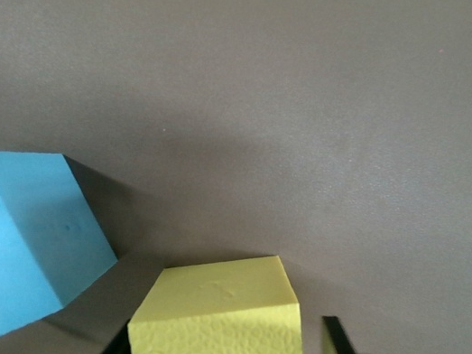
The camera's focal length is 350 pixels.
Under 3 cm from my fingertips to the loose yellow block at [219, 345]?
no
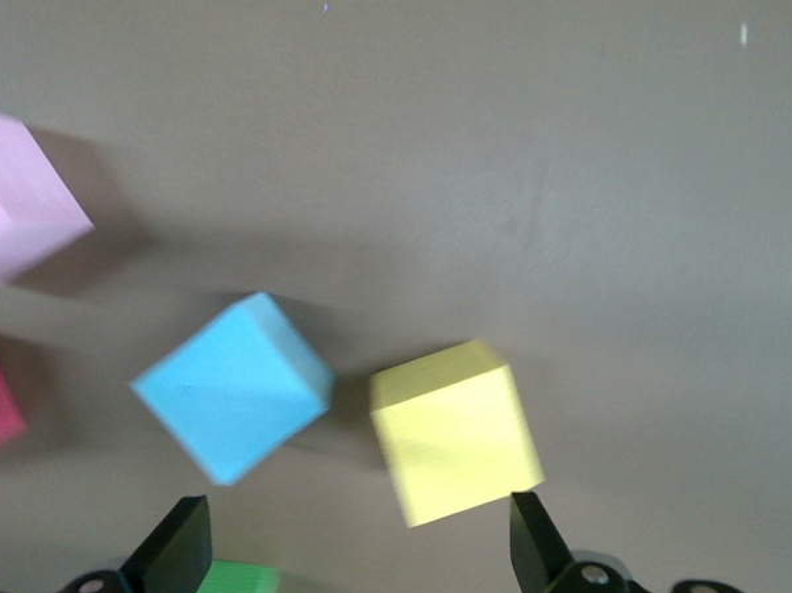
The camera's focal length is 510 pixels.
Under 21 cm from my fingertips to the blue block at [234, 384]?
yes
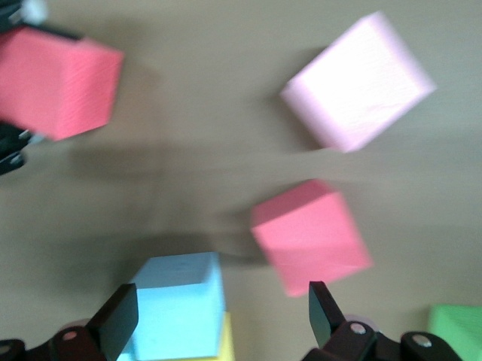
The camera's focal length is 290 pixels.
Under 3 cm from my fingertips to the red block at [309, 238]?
no
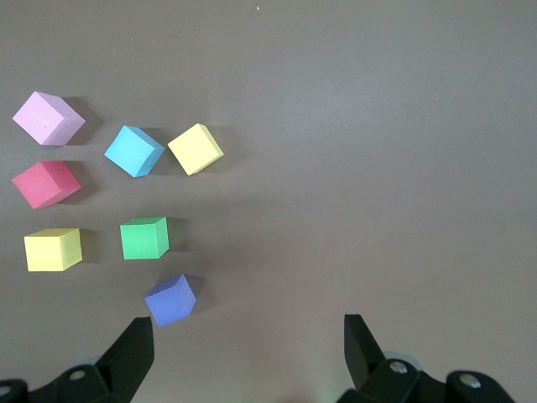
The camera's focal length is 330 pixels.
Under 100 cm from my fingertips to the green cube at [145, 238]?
yes
